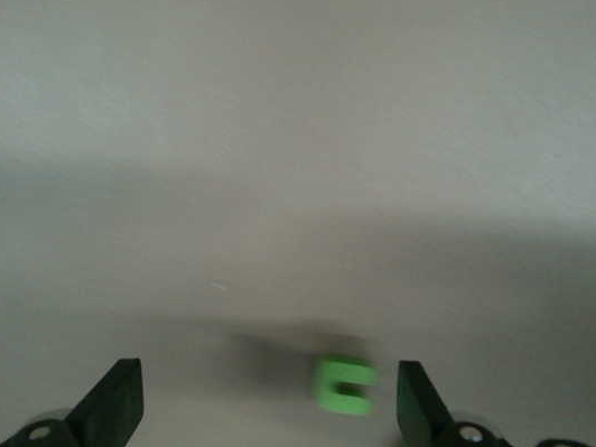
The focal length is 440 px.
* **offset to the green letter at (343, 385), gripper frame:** 1.2 in right, then 0.6 in down, then 1.2 in forward
